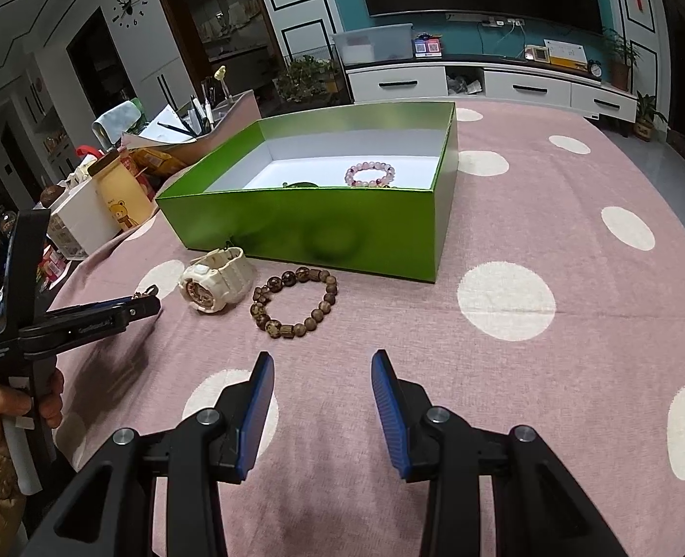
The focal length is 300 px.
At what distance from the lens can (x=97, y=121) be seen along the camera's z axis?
1.391 ft

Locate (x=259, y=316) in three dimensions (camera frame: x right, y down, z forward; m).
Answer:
(-0.060, 0.027, 0.210)

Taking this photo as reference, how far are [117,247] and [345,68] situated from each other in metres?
1.727

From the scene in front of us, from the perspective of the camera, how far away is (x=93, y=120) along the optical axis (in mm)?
2313

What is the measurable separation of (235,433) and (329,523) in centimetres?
9.3

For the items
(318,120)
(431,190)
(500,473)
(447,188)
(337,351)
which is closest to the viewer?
(500,473)

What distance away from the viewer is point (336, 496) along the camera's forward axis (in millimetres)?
123

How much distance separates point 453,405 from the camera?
0.145m

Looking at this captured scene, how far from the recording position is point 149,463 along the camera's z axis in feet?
0.191

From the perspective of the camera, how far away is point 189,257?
303mm

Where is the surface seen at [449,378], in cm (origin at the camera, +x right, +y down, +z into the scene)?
(6.2, 5.6, 15.7)

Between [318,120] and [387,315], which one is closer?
[387,315]

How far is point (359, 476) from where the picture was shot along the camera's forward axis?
0.129 meters

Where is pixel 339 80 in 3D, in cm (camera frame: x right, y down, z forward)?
(0.1, -133.9, 171.4)

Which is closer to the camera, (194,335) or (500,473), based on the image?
(500,473)

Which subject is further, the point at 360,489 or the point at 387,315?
the point at 387,315

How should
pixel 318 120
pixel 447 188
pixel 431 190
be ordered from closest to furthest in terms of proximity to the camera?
pixel 431 190 → pixel 447 188 → pixel 318 120

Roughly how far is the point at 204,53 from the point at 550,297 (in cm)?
313.7

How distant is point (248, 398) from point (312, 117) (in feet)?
1.187

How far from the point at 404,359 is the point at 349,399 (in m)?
0.041

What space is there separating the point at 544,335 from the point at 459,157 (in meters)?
0.252

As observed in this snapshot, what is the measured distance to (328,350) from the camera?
188 millimetres

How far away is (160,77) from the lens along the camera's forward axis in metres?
1.961
